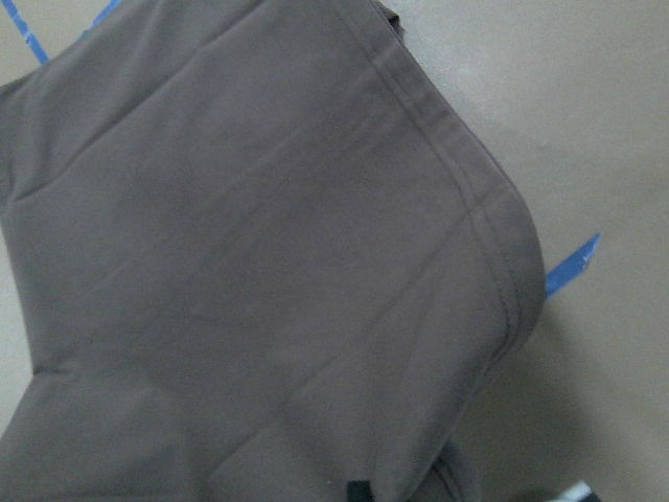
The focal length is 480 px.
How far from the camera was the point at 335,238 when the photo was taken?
28.1 cm

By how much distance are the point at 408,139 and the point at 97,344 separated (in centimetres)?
25.5

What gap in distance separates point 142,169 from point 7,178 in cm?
14.4

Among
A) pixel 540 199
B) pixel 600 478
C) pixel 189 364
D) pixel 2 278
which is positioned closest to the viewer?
pixel 600 478

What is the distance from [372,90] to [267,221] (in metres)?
0.102

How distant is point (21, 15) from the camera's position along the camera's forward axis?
455mm

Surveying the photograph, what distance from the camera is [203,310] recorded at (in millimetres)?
306

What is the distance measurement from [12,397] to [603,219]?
0.426 metres

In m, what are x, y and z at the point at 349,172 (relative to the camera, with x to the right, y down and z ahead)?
(0.008, -0.046, 0.287)

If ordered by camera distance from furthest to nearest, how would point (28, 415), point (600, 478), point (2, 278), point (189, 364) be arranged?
point (2, 278)
point (28, 415)
point (189, 364)
point (600, 478)

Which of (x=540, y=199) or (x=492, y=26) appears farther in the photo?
(x=492, y=26)

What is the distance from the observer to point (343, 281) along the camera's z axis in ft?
0.898

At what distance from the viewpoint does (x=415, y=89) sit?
0.288 m

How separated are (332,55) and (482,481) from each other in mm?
257

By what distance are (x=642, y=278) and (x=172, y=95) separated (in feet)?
1.009

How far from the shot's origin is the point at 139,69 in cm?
35.5

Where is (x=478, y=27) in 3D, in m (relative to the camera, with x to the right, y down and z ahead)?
(0.086, -0.134, 0.292)

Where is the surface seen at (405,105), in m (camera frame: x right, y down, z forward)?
(0.041, -0.086, 0.287)

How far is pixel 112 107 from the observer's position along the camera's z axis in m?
0.362

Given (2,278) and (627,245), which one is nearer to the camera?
(627,245)

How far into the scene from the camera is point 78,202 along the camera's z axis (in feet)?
1.186

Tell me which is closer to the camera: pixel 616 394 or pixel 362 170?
pixel 616 394

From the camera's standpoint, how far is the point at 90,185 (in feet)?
1.177
